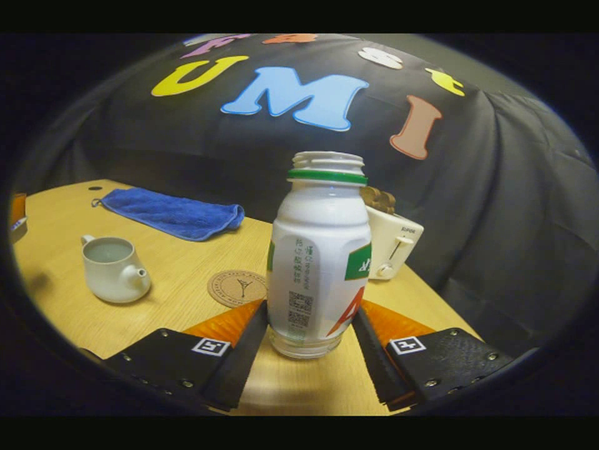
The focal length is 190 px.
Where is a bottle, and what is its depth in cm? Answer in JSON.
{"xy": [318, 254], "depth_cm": 8.9}
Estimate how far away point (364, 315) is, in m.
0.113
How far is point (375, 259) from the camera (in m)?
0.340
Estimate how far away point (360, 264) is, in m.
0.097
